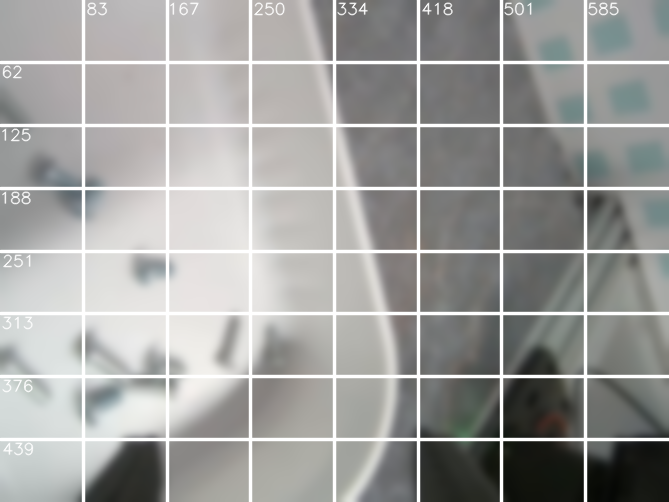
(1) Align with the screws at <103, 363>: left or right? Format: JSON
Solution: {"answer": "left"}
